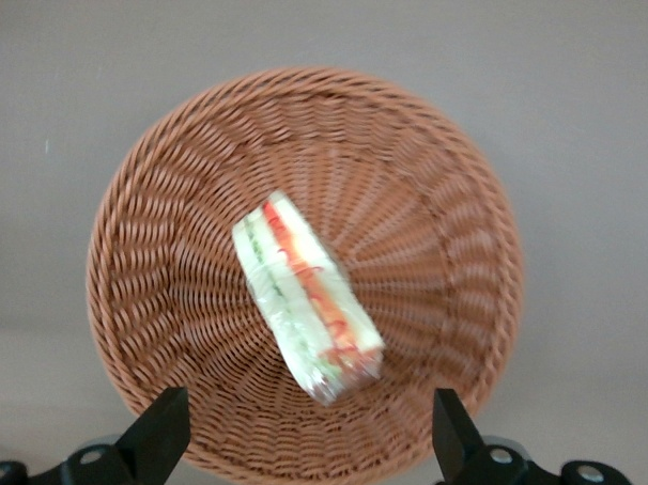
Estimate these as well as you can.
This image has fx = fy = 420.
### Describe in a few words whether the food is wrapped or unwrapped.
Wrapped in clear plastic

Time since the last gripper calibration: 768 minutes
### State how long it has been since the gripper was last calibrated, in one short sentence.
It has been 768 minutes since the gripper was last calibrated.

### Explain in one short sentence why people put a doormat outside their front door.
People use a doormat to wipe dirt off their shoes before going inside.

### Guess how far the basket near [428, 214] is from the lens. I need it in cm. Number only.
31.5

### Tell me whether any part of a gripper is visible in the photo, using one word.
Yes

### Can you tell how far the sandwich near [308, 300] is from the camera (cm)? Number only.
22.9

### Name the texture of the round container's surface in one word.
Woven

